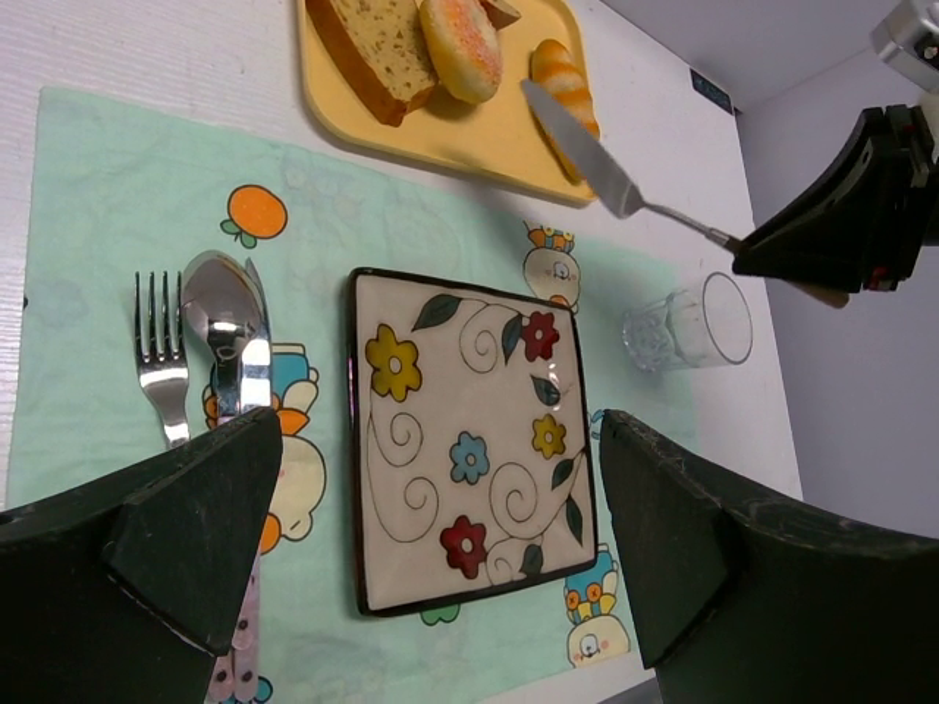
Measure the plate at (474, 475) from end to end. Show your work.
Physical size: about 21.2 cm
Edges: (466, 283), (478, 597)
Apparent size = sqrt((478 - 466)^2 + (597 - 283)^2) = 314 px
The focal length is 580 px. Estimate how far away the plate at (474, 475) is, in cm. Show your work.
Depth = focal length * physical size / apparent size = 580 * 21.2 / 314 = 39.2 cm
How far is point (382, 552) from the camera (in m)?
0.339
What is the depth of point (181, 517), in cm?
9.5
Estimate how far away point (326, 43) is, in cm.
39.5
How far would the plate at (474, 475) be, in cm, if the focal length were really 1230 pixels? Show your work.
Depth = focal length * physical size / apparent size = 1230 * 21.2 / 314 = 83.0 cm
